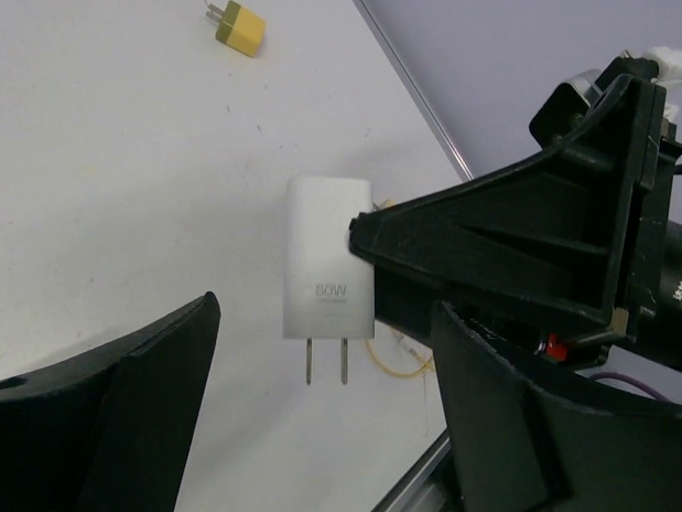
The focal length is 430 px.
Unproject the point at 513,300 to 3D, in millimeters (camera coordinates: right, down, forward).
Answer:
(52, 13, 129)

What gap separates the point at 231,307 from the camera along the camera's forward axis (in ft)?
1.227

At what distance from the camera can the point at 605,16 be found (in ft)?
1.610

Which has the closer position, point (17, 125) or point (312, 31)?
point (17, 125)

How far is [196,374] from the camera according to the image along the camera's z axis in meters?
0.127

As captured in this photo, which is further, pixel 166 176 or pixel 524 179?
pixel 166 176

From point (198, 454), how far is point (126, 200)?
212 millimetres

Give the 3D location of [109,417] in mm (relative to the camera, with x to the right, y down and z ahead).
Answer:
(-43, 30, 80)

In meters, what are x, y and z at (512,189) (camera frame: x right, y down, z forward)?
(0.060, -0.023, 0.150)

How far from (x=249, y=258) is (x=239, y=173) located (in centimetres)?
8.9

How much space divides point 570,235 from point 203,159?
13.68 inches

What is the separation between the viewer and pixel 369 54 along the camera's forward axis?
0.606 m

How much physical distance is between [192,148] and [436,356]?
0.346 meters

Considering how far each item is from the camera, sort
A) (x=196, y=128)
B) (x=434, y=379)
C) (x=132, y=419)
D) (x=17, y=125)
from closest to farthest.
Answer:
(x=132, y=419), (x=17, y=125), (x=196, y=128), (x=434, y=379)

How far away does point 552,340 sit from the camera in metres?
0.158

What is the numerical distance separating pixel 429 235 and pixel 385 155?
42.4cm

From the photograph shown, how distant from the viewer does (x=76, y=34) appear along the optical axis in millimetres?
387

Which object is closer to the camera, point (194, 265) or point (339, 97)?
point (194, 265)

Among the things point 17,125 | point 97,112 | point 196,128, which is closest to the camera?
point 17,125

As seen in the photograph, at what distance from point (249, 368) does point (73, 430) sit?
303mm

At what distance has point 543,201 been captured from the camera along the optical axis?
149 millimetres

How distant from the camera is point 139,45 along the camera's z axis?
1.369 ft

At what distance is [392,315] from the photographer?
0.634ft
